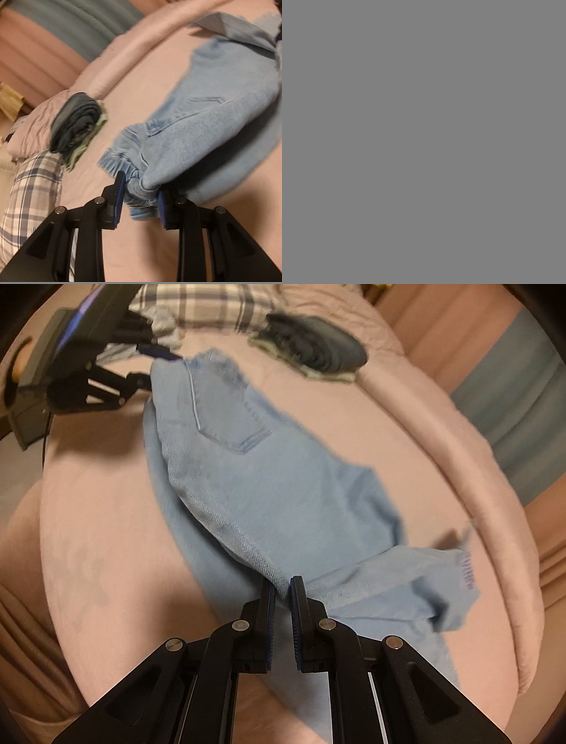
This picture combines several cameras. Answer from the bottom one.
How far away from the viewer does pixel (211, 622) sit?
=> Maybe 12.7cm.
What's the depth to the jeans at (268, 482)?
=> About 16.5cm from the camera.
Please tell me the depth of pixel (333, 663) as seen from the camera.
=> Roughly 6.0cm from the viewpoint.
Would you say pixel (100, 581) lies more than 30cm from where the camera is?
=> no
